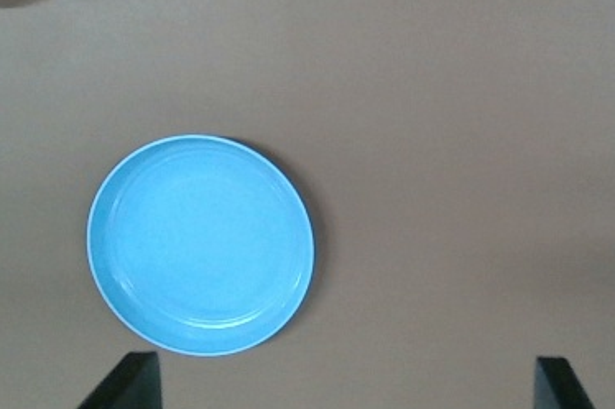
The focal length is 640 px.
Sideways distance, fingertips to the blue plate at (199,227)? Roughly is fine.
left by 16 centimeters
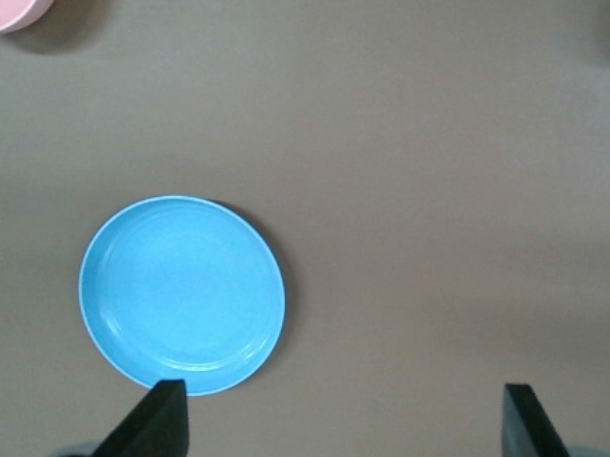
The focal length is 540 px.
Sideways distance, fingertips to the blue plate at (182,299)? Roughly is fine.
left by 19 centimeters
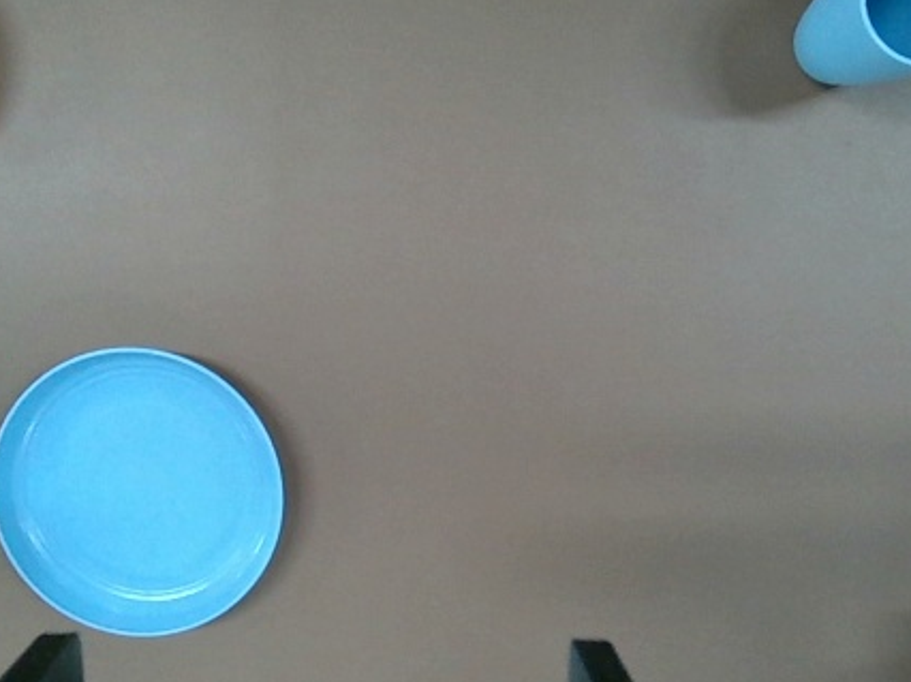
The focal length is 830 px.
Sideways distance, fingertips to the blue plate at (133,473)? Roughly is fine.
left by 16 centimeters
